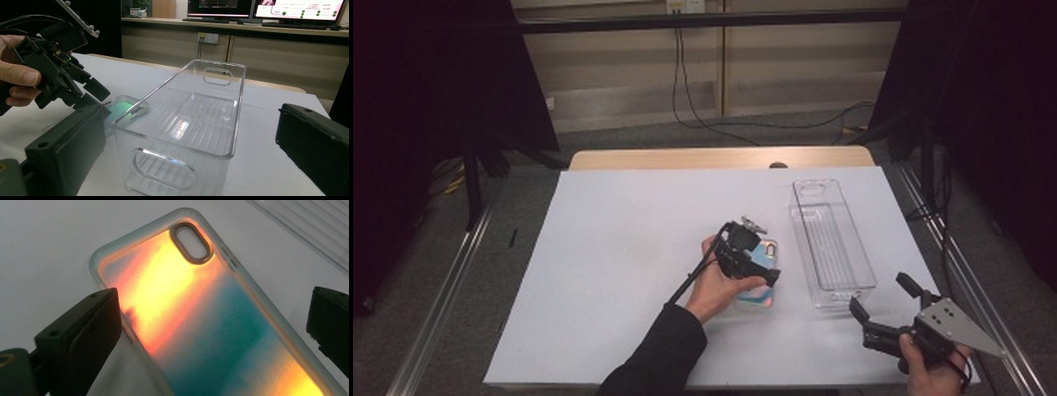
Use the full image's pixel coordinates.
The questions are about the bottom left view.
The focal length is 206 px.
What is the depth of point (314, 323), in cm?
8.5
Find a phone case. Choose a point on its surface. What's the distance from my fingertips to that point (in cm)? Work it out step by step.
Where the fingertips would meet: at (210, 296), depth ≈ 11.4 cm
Phone case: at (200, 311), depth ≈ 11.8 cm
Forward = object depth - fingertip depth = 11.8 - 11.4 = 0.4 cm
Right of the fingertips ≈ -0.6 cm
Down from the fingertips ≈ 0.9 cm
Straight-line distance = √(forward² + right² + down²) = √(0.4² + (-0.6)² + 0.9²) = 1.2 cm
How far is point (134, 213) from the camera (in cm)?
13.7
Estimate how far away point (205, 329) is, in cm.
11.5
